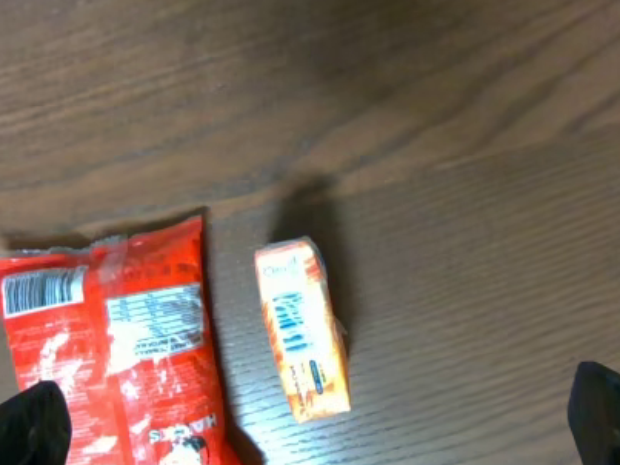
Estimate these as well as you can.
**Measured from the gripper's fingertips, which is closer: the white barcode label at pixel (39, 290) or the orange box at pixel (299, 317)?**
The orange box

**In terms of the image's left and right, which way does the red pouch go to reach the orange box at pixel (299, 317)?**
Right

